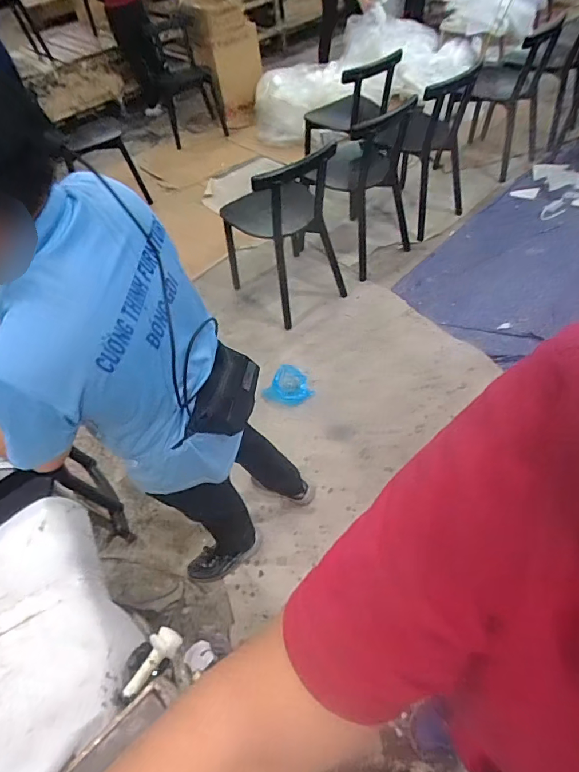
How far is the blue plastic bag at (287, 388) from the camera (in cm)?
190.2
